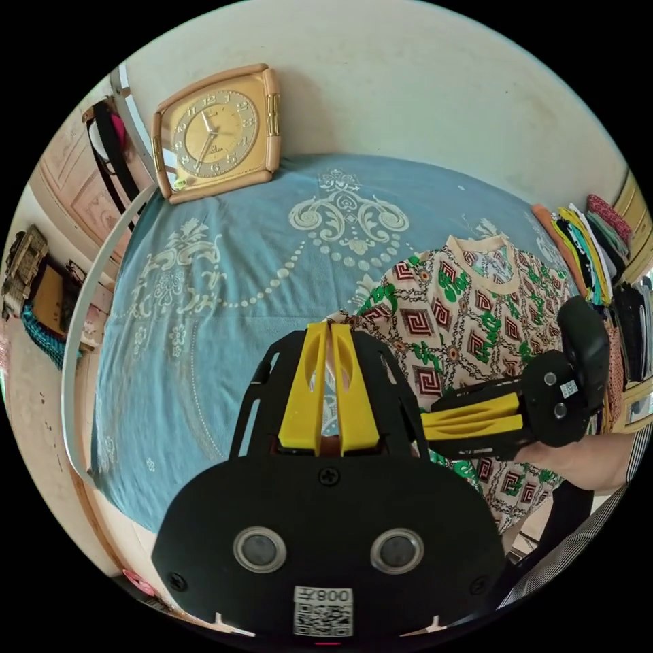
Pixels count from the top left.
| real distance the surface at <381, 178> to the surface at <424, 266> (m) | 0.301 |
| the surface at <444, 237> depth (m) | 0.324 |
| camera depth of the surface at <424, 266> (m) | 0.290 |
| closest between the surface at <500, 324> and the surface at <222, 177> | surface at <500, 324> |
| dist the surface at <222, 177> to the surface at <500, 324> (m) | 0.740 |
| sensor-to-surface at <212, 201> distance (m) | 0.374 |
| 3D distance between the surface at <444, 237> and the surface at <243, 205> (m) | 0.448 |
